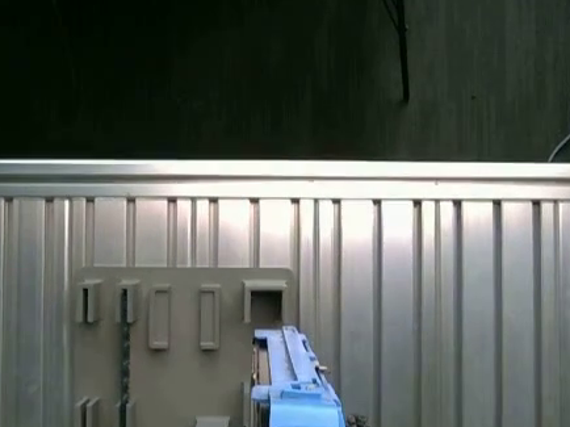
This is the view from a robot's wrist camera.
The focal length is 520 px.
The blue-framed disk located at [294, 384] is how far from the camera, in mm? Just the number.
156
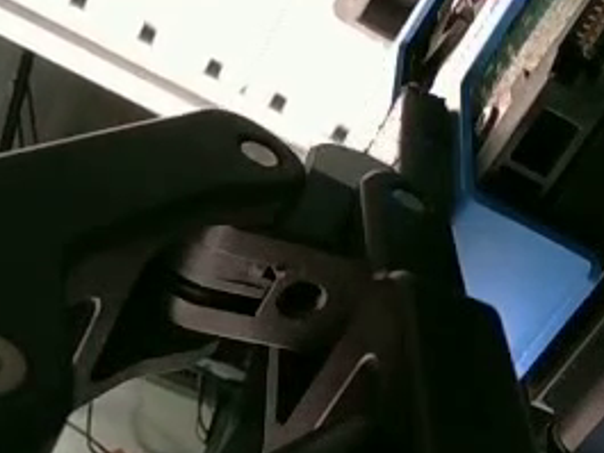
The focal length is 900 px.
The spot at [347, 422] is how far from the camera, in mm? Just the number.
85
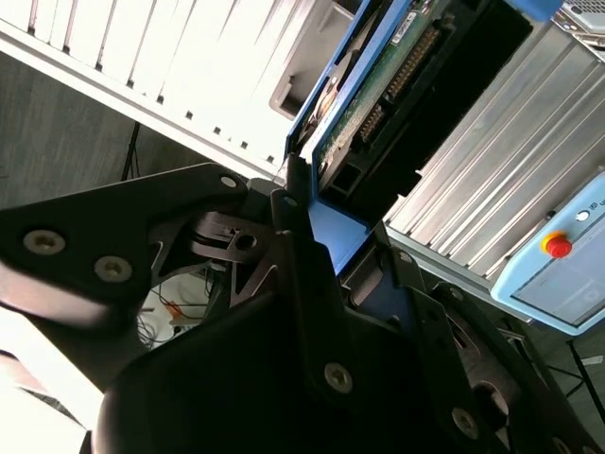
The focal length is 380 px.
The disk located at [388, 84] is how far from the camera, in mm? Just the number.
111
